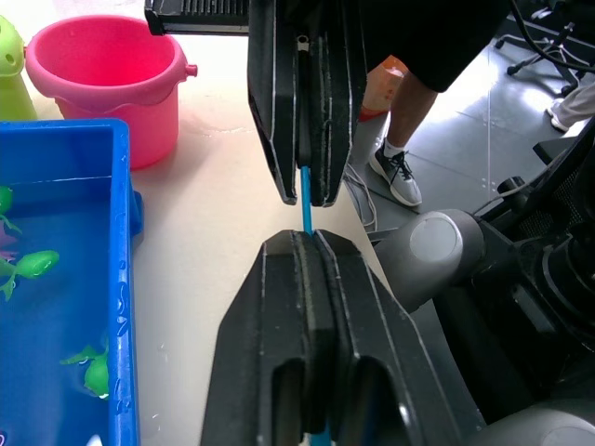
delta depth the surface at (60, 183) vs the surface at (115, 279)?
10 cm

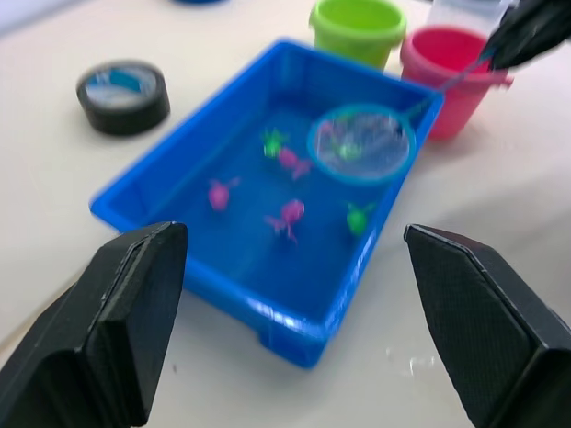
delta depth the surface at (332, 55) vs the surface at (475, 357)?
33 cm

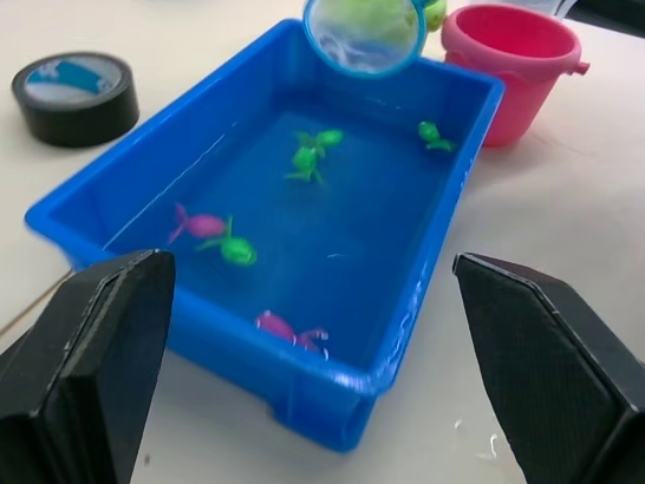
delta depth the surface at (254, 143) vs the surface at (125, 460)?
31 cm

